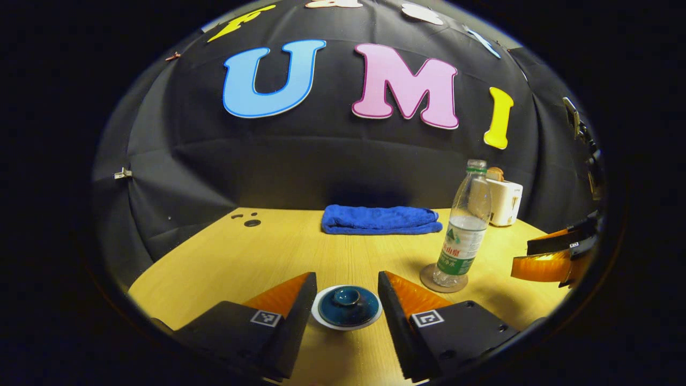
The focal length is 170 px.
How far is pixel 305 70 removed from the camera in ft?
1.15

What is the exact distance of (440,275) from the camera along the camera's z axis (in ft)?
0.74

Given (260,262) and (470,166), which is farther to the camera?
(260,262)

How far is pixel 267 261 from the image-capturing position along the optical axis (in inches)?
12.12

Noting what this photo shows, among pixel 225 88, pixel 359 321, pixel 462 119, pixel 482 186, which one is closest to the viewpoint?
pixel 359 321

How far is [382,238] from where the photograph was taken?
0.43 m

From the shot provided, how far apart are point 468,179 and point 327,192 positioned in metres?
0.44

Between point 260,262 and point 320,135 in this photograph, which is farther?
point 320,135

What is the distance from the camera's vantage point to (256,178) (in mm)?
526

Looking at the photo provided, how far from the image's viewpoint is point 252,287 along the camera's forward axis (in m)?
0.22

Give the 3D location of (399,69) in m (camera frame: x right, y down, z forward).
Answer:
(0.151, -0.418, 0.355)

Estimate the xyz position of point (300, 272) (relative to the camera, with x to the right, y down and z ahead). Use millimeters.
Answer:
(-87, 159, 288)

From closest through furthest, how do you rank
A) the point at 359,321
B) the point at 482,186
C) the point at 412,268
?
the point at 359,321
the point at 482,186
the point at 412,268

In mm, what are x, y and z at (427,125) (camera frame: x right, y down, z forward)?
(247, -247, 451)

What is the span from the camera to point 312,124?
0.45m

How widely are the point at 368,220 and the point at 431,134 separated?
0.36 meters

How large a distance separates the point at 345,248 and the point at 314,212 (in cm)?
26.3

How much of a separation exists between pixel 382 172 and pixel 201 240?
1.937 ft

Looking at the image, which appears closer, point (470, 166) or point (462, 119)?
point (470, 166)

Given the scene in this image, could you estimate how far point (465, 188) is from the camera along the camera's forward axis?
7.57 inches

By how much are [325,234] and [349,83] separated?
1.565 feet

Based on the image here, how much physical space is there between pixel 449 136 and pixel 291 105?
49.7 cm

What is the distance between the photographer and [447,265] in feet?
0.69
